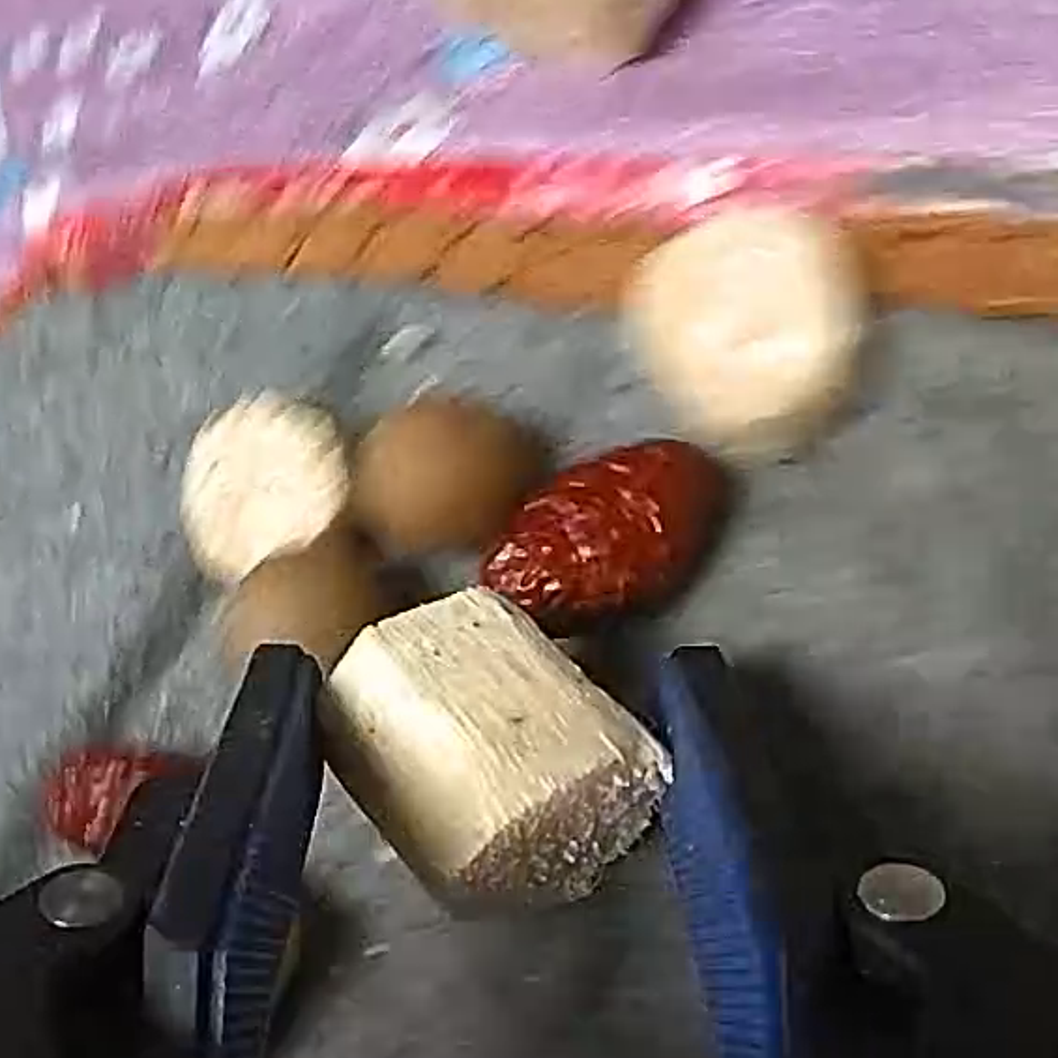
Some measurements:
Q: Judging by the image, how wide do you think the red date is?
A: 1.9 cm wide.
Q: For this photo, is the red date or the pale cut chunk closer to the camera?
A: The pale cut chunk, it seems.
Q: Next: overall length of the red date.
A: Best guess, 3.1 cm.
